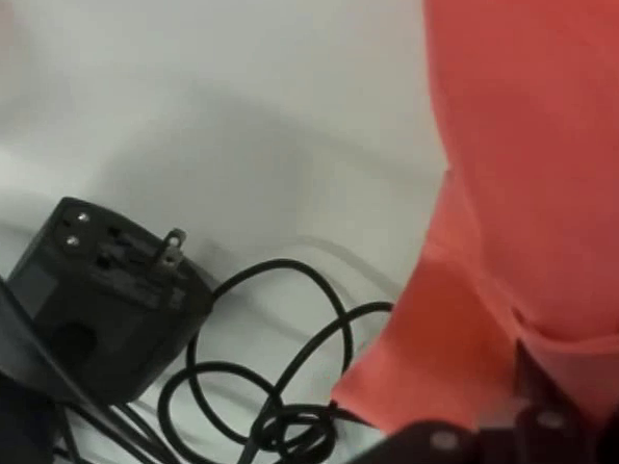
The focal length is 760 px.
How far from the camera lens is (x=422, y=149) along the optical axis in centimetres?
26.9

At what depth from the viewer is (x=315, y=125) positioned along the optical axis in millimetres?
270

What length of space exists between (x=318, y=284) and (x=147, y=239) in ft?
0.216

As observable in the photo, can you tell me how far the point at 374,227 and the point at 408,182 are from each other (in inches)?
0.90

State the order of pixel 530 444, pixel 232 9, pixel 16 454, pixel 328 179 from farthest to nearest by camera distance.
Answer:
pixel 16 454 > pixel 328 179 > pixel 232 9 > pixel 530 444

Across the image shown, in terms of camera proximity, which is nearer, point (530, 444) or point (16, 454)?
point (530, 444)

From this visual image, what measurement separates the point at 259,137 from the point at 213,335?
0.092 meters

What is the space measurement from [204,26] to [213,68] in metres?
0.014

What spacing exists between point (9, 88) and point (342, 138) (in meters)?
0.112

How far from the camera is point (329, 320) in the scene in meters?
0.312

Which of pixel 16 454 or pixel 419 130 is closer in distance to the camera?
pixel 419 130

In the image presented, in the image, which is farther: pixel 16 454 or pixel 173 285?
pixel 16 454

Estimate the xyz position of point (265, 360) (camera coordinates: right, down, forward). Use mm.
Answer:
(-18, 55, 326)

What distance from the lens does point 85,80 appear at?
272 millimetres

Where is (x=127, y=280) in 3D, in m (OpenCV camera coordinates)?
(-0.059, 0.016, 0.263)

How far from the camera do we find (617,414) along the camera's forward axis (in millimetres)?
123

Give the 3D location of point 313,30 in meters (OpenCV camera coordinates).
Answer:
(0.002, -0.065, 0.254)

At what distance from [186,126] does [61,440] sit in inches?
6.26

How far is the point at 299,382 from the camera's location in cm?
32.7

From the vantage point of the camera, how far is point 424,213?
282 mm

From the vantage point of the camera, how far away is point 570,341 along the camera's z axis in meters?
0.131

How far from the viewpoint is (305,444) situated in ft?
1.040

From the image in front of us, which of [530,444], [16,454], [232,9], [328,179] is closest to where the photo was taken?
[530,444]
